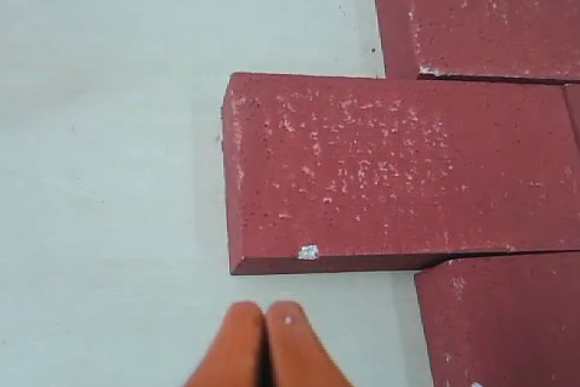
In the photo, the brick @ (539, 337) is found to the right of the gripper.
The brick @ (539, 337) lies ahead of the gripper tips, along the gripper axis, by 202 millimetres.
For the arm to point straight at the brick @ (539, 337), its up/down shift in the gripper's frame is 135 millimetres down.
